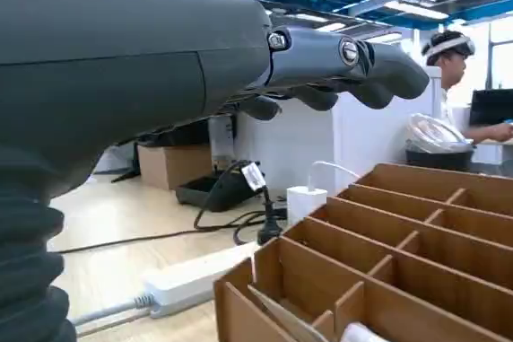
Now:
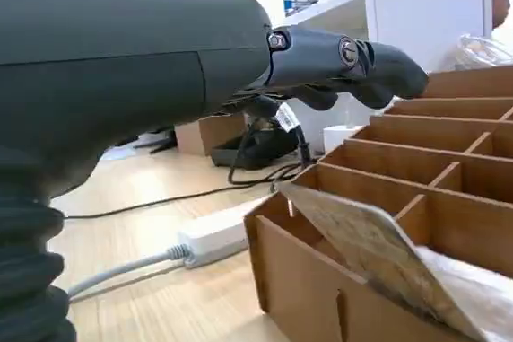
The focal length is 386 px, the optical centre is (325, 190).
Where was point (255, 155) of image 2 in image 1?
[220, 199]
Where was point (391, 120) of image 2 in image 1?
[343, 204]
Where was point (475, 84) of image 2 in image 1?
[413, 181]
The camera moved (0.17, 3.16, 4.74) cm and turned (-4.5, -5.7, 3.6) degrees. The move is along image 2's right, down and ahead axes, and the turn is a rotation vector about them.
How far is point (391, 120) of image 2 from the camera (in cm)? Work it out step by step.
Same point in image 1: (343, 204)
Lens distortion: small
Without the rotation = (343, 204) rotated by (4.5, 5.7, -3.6) degrees = (382, 171)
Disparity in y = 171 - 120 = 51 px
Pixels from centre = 171 - 190 = -19 px
Depth = (focal length × move down - pixels from centre × move ahead) / disparity = (386 × 3.16 - (-19) × 4.74) / 51 = (1219.76 - (-90.06)) / 51 = 1309.82 / 51 = 25.7 cm
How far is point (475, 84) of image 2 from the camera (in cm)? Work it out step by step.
Same point in image 1: (413, 181)
Lens distortion: small
Without the rotation = (413, 181) rotated by (4.5, 5.7, -3.6) degrees = (453, 143)
Disparity in y = 143 - 84 = 59 px
Pixels from centre = 143 - 190 = -47 px
Depth = (focal length × move down - pixels from centre × move ahead) / disparity = (386 × 3.16 - (-47) × 4.74) / 59 = (1219.76 - (-222.78)) / 59 = 1442.54 / 59 = 24.4 cm
